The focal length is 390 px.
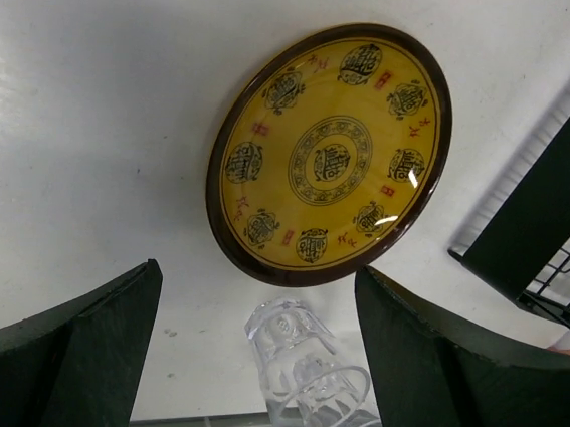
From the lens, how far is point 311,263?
0.252 m

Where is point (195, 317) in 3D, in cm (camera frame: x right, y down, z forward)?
(-5.7, 6.7, 24.7)

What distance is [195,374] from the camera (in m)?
0.273

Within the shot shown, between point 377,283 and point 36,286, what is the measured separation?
0.554 ft

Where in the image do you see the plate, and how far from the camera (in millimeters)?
[329,152], 222 millimeters

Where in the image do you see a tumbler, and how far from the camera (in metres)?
(304, 368), 0.224 metres

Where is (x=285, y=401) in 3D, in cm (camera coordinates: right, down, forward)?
(0.0, 10.6, 21.7)

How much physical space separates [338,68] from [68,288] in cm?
17.8

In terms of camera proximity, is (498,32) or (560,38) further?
(560,38)

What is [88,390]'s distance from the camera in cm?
9.1

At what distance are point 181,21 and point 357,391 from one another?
222 mm

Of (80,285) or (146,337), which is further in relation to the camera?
(80,285)

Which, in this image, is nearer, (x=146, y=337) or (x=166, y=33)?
(x=146, y=337)

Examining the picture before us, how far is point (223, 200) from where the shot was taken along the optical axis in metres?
0.200

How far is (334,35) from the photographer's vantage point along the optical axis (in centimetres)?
17.6

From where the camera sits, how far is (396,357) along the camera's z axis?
0.100m

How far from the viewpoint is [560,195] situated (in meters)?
0.264

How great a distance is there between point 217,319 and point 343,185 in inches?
4.68

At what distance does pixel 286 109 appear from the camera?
0.648ft
